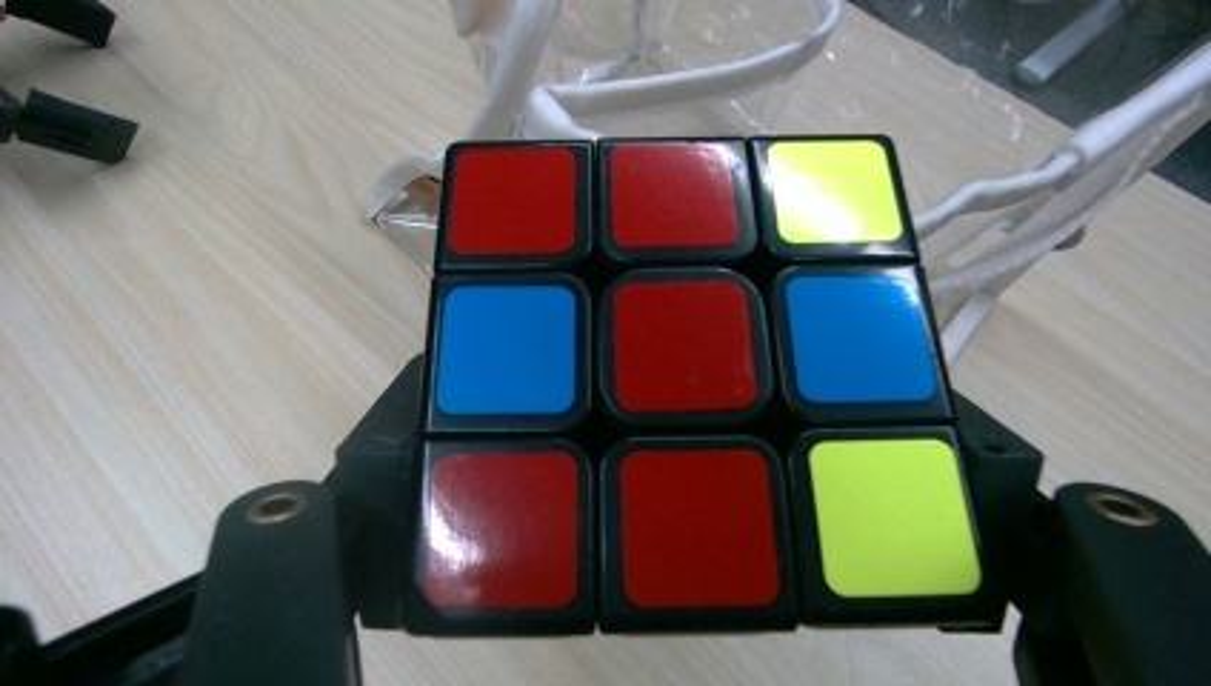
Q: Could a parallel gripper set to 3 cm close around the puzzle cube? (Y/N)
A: N.
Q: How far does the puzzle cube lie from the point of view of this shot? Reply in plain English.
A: The puzzle cube lies at roughly 6.0 cm from the camera.
